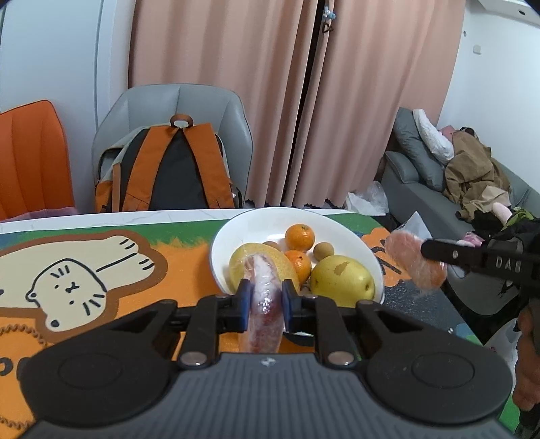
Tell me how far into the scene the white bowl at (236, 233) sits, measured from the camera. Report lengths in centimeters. Maybe 30.9 cm.
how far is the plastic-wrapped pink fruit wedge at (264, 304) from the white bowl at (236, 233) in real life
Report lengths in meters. Straight line: 0.192 m.
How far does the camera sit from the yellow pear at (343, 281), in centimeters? Close to 22.6 cm.
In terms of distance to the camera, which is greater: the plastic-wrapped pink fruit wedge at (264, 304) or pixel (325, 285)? That would be pixel (325, 285).
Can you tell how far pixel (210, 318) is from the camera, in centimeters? Roughly 8.3 cm from the viewpoint.
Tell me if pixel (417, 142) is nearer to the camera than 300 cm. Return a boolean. True
